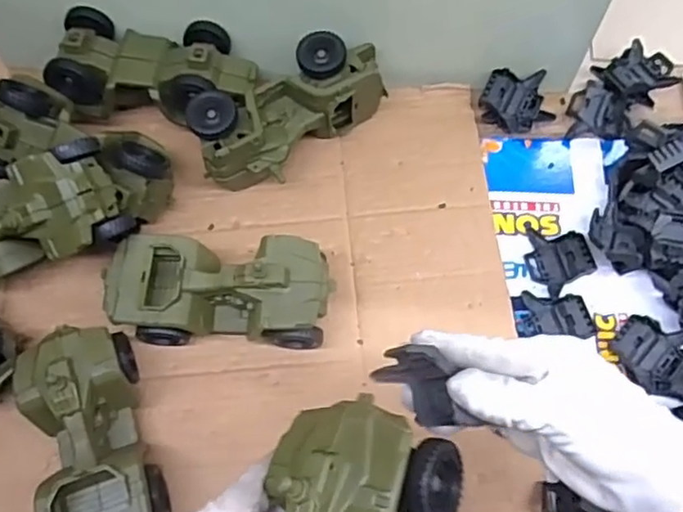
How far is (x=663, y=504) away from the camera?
310 mm

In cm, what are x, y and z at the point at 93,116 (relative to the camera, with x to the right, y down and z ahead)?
(-23.7, -13.3, 60.7)

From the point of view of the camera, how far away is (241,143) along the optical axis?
1.808ft

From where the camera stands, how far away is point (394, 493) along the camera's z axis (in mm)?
291

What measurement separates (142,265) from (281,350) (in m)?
0.138

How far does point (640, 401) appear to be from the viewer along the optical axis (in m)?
0.334

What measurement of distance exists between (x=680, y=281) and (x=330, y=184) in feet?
1.034

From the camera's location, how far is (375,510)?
0.954 feet

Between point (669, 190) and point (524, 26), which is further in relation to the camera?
point (524, 26)

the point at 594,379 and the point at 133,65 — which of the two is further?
the point at 133,65

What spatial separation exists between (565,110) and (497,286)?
0.199 m

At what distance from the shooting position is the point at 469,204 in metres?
0.603

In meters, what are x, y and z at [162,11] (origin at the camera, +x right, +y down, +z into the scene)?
(-0.179, -0.244, 0.636)

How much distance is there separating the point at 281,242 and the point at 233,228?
0.326 feet

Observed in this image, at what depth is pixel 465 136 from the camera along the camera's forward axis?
62.5 cm

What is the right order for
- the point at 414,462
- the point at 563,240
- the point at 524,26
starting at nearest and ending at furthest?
the point at 414,462 < the point at 563,240 < the point at 524,26

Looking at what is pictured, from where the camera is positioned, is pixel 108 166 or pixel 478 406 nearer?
pixel 478 406

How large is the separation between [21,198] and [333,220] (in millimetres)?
266

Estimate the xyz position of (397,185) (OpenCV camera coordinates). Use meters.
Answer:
(0.053, -0.068, 0.614)

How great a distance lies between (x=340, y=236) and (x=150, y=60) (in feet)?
0.807

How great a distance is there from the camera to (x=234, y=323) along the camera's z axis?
0.540 m

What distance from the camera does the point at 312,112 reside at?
1.932 ft

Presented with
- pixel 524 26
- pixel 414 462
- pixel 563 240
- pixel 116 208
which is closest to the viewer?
pixel 414 462
